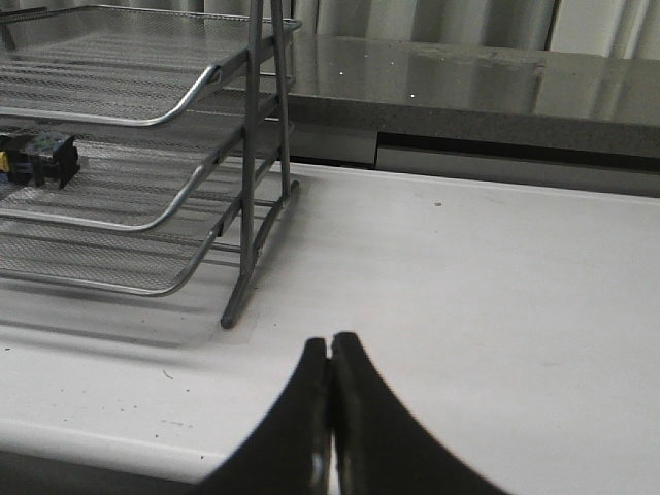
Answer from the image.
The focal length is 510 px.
3D distance between point (117, 394) and point (479, 447)	23.0 cm
sensor-to-point (117, 394) distance	33.0 cm
closer to camera (point (573, 230) vs point (31, 471))	Point (31, 471)
point (84, 395) z distance from camera	32.8 cm
